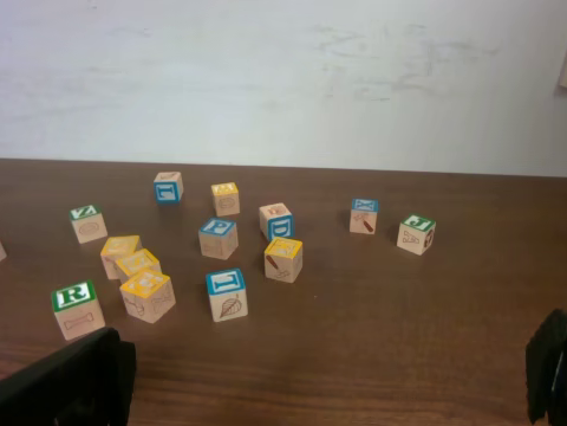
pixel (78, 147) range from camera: 25.9 inches
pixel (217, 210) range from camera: 19.3 inches
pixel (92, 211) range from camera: 17.8 inches
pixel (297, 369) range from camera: 11.5 inches
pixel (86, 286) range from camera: 13.2 inches
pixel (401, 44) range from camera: 20.6 inches
